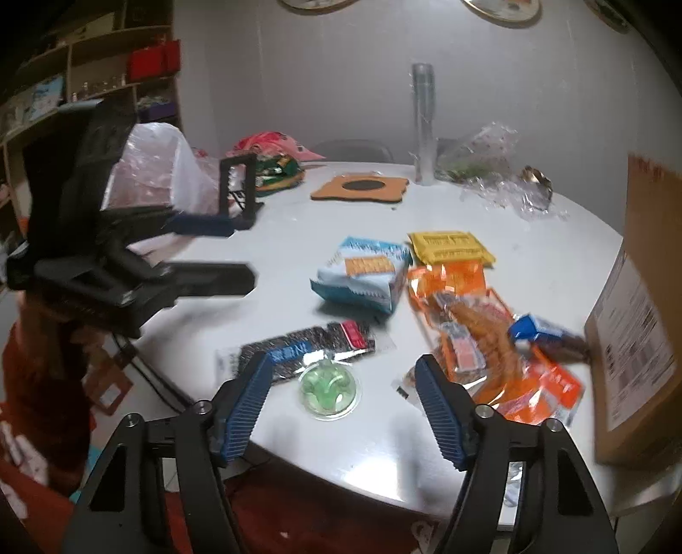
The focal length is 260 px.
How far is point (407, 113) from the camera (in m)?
0.961
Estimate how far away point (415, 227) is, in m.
0.376
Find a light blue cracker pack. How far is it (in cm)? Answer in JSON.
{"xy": [362, 273], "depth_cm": 21.5}
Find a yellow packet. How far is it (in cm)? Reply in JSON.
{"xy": [450, 247], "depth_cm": 28.6}
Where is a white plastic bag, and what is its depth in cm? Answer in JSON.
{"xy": [158, 171], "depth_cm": 35.1}
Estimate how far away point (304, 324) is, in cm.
23.1
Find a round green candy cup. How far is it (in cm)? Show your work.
Location: (328, 390)
Edge pixels: (300, 402), (355, 377)
Apparent size = sqrt((355 - 300)^2 + (402 - 377)^2) = 60 px
Real size ≈ 4.3 cm
Distance = focal length * real size / apparent size = 260 * 4.3 / 60 = 18.6 cm
